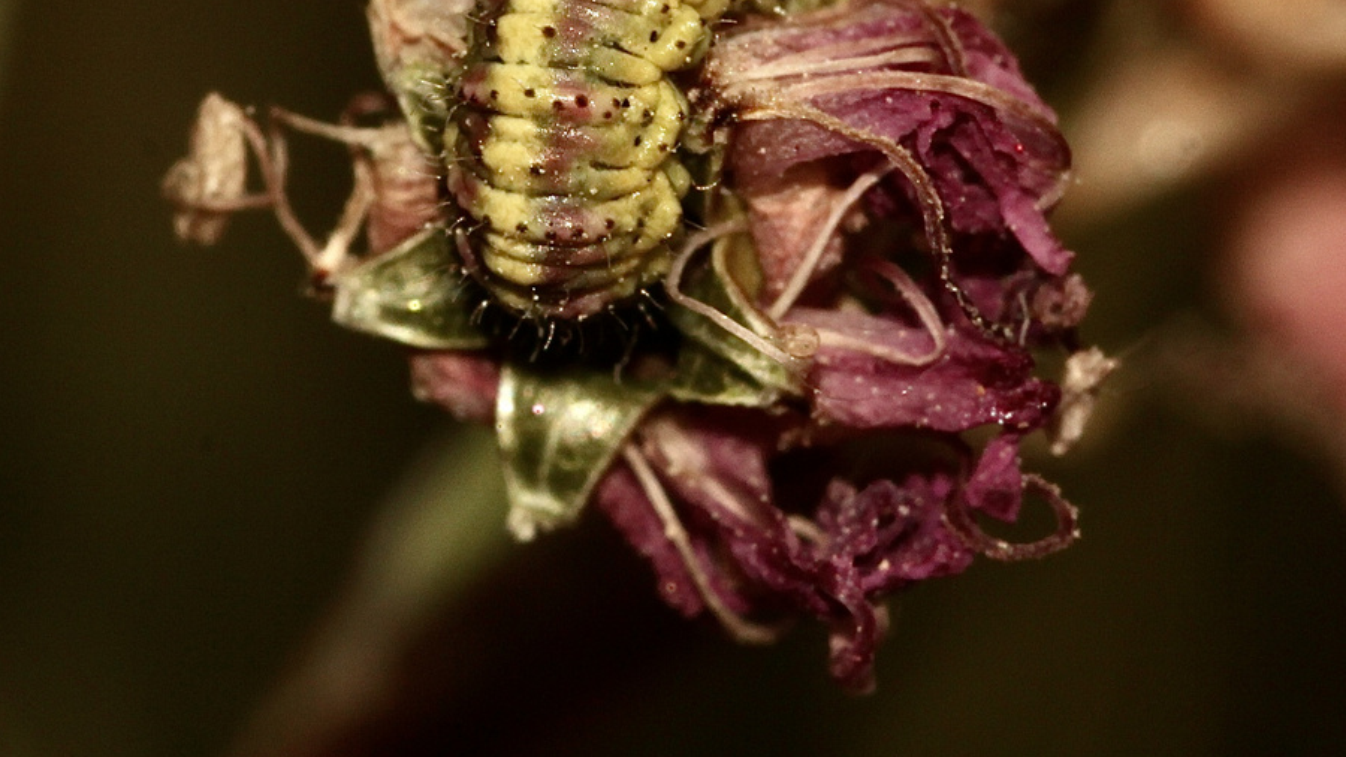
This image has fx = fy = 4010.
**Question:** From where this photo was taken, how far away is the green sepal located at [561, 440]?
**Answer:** about 6.9cm

